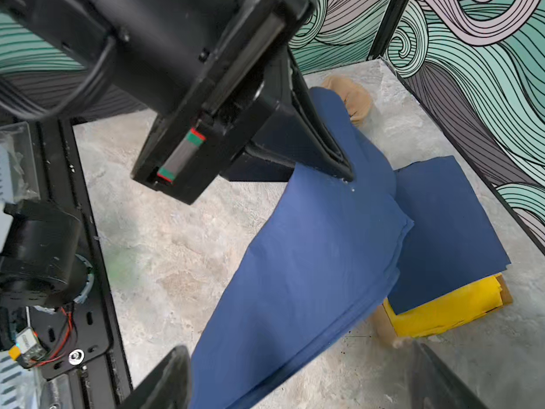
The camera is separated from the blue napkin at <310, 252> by 144 mm.
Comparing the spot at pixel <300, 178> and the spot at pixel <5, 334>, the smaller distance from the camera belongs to the spot at pixel <300, 178>.
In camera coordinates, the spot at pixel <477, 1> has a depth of 540 mm.
